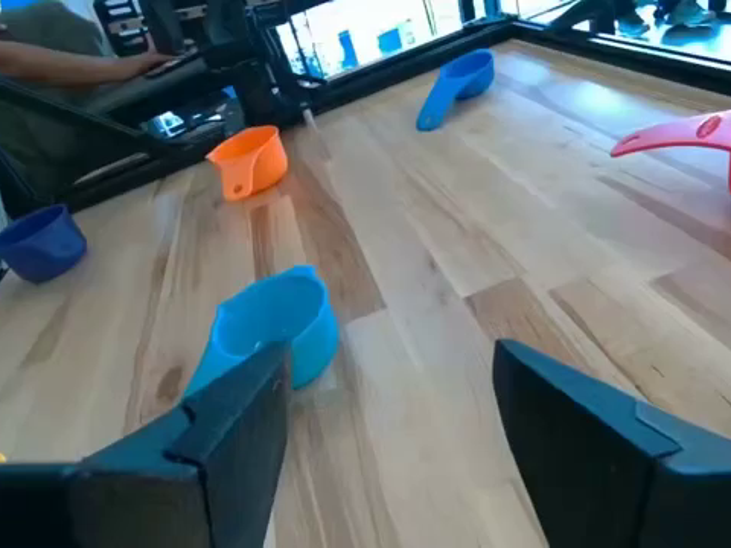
To carry the orange measuring cup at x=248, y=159 over to the handle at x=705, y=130, should the arm head toward the left side of the frame?
no
Suppose the picture is rotated 360 degrees. Which side of the gripper would the orange measuring cup then be on, left or right?
left
From the camera's view, which way would the handle have to be slid to move it away from the gripper, right or left?
right
